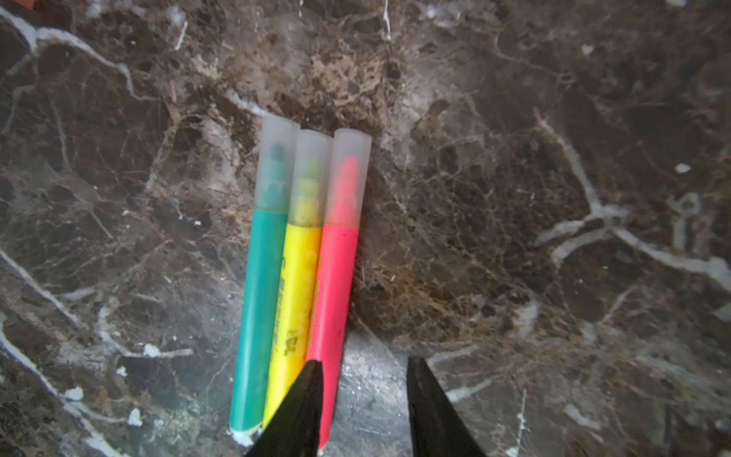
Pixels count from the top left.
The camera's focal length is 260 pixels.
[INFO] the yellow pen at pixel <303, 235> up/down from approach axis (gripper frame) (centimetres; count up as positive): +4
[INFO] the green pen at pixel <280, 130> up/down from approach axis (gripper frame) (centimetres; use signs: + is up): +7
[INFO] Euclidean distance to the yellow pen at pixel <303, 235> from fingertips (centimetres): 5
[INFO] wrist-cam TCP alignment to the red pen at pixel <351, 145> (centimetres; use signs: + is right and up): -1, +7
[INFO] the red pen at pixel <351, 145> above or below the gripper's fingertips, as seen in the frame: above
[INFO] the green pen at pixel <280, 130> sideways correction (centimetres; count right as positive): -3
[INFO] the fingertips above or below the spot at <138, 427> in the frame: above
